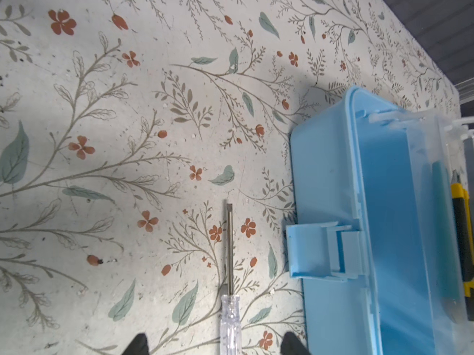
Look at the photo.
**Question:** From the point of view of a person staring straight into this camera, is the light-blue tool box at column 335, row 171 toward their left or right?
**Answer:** left

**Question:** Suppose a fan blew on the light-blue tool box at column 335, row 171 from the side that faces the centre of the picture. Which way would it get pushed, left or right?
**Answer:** right

